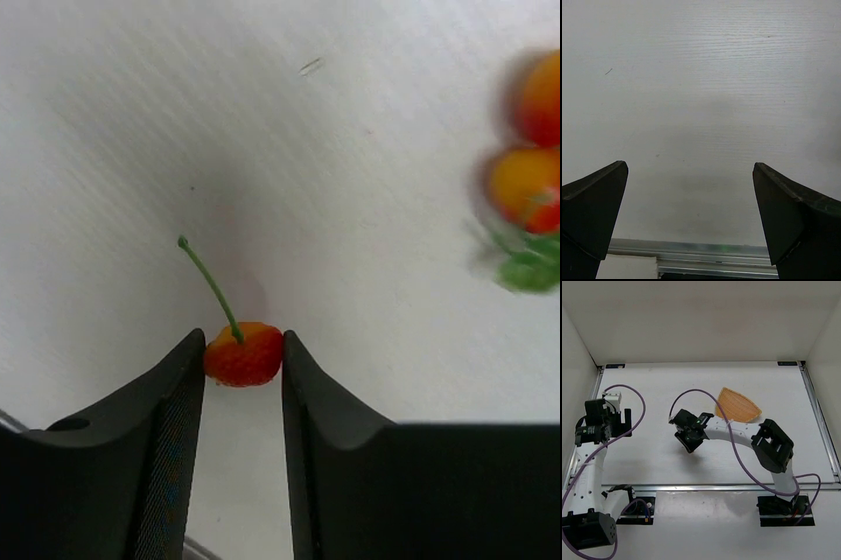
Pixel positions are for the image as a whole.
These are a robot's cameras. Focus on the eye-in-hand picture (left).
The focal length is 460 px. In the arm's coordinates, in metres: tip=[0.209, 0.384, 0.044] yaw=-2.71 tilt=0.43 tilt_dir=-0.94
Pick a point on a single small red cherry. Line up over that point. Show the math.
Single small red cherry: pixel (245, 356)
Spot straight below the gripper: (243, 337)
Offset right in the picture ≈ 0.002 m
Offset up in the picture ≈ 0.000 m
Picture right, in the arm's axes = (cos(yaw), sin(yaw)) = (cos(-2.71), sin(-2.71)) = (-0.908, -0.418)
Picture up, in the arm's axes = (-sin(yaw), cos(yaw)) = (0.418, -0.908)
Move = offset right × picture right + offset up × picture up = 0.002 × (-0.908, -0.418) + 0.000 × (0.418, -0.908) = (-0.002, -0.001) m
New position = tip + move = (0.209, 0.384) + (-0.002, -0.001) = (0.207, 0.383) m
Length of the move = √((-0.002)² + (-0.001)²) = 0.002 m
Already lined up (within 0.02 m)? 0.002 < 0.02, so yes
